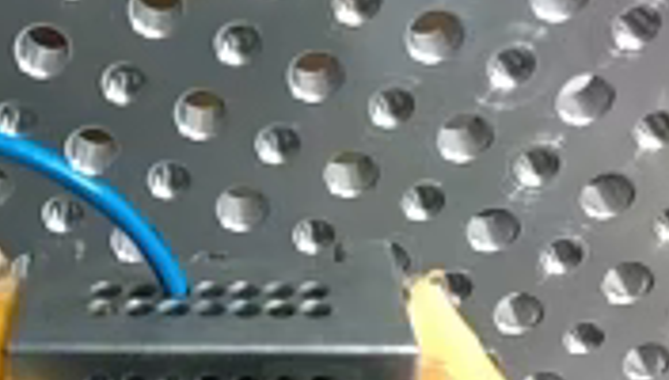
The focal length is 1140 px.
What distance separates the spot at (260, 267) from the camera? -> About 0.124 m.
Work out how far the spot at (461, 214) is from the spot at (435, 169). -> About 0.011 m.
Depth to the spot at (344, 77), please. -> About 0.189 m.
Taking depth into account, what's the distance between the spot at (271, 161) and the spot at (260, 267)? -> About 0.073 m.
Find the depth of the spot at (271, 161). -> About 0.196 m.
